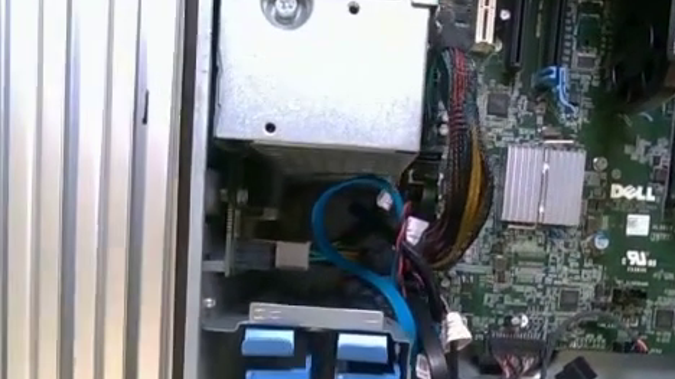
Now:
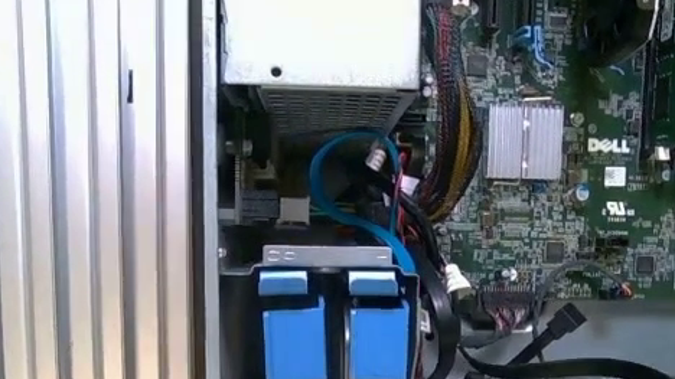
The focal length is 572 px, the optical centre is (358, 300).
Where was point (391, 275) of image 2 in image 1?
[382, 341]
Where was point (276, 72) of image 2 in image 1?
[270, 128]
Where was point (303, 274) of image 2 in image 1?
[290, 334]
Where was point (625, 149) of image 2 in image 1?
[650, 196]
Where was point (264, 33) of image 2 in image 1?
[260, 88]
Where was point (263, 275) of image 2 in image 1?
[248, 333]
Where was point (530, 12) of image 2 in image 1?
[556, 52]
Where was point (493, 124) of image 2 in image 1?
[511, 166]
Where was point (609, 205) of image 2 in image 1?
[630, 254]
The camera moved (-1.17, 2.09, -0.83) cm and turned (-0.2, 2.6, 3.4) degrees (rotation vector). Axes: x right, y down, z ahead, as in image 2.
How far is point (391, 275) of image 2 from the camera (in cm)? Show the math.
Same point in image 1: (382, 341)
Lens distortion: small
Corrected for the turn = (382, 341) rotated by (0.2, -2.6, -3.4) degrees = (358, 338)
Parallax in y = 338 − 275 = 63 px
Pixels from centre = 338 − 300 = 38 px
Depth = (focal length × move down − pixels from centre × move ahead) ÷ parallax = (572 × 2.09 − 38 × (-0.83)) ÷ 63 = (1195.48 − (-31.54)) ÷ 63 = 1227.02 ÷ 63 = 19.5 cm
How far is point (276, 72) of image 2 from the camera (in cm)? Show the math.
Same point in image 1: (270, 128)
Lens distortion: small
Corrected for the turn = (270, 128) rotated by (0.2, -2.6, -3.4) degrees = (233, 131)
Parallax in y = 131 − 72 = 59 px
Pixels from centre = 131 − 300 = -169 px
Depth = (focal length × move down − pixels from centre × move ahead) ÷ parallax = (572 × 2.09 − (-169) × (-0.83)) ÷ 59 = (1195.48 − 140.27) ÷ 59 = 1055.21 ÷ 59 = 17.9 cm
